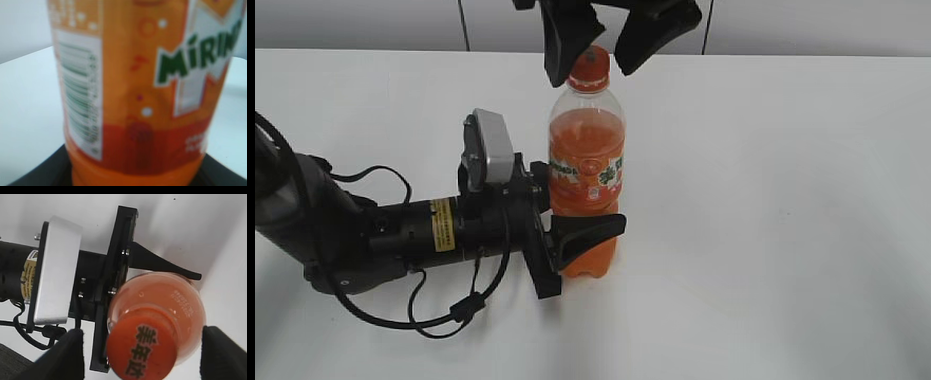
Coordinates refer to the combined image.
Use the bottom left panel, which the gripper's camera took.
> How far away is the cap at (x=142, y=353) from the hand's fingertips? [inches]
0.5
